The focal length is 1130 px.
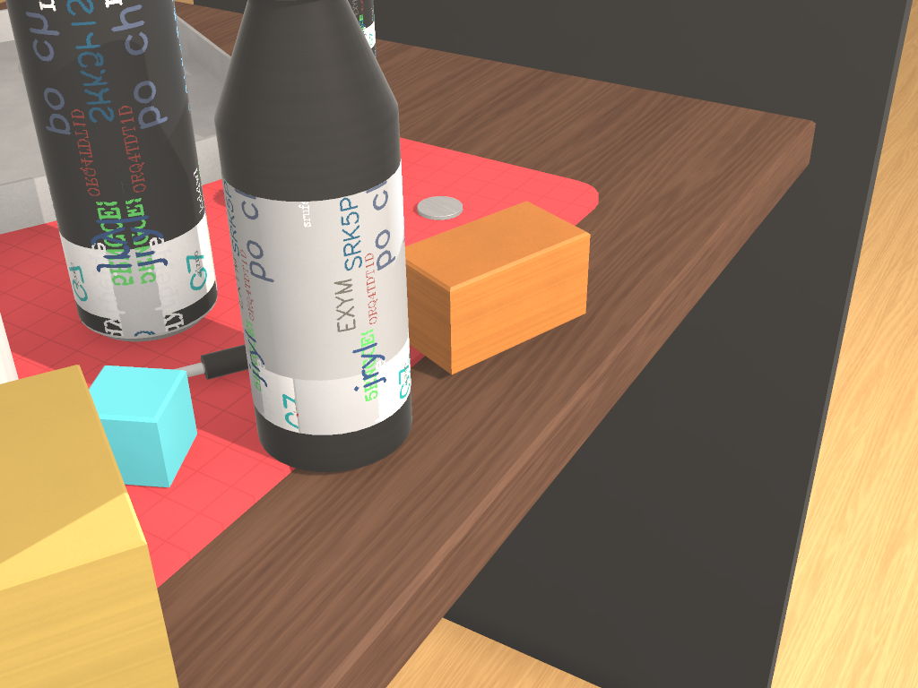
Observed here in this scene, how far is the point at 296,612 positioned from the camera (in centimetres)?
31.4

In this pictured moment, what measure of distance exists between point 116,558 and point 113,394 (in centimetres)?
11.4

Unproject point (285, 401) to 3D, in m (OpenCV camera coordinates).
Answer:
(-0.053, 0.018, 0.348)

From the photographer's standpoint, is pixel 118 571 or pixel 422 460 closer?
pixel 118 571

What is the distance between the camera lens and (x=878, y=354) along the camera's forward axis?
5.364 feet

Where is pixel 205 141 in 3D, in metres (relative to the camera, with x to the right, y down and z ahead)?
(-0.118, -0.095, 0.530)

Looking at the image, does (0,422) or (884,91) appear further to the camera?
(884,91)

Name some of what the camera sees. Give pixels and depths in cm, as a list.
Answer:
- coin [439, 208]: 51.1 cm

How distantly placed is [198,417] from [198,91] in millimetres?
304

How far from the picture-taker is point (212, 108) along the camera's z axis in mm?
612

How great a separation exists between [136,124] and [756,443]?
0.640 metres

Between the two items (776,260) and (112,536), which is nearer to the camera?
(112,536)

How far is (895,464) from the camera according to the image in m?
1.428

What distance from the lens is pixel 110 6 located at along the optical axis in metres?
0.356

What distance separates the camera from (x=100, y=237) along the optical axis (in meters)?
0.397

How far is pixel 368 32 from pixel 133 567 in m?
0.336

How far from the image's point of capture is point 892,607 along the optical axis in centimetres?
122.6

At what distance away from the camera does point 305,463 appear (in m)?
0.359
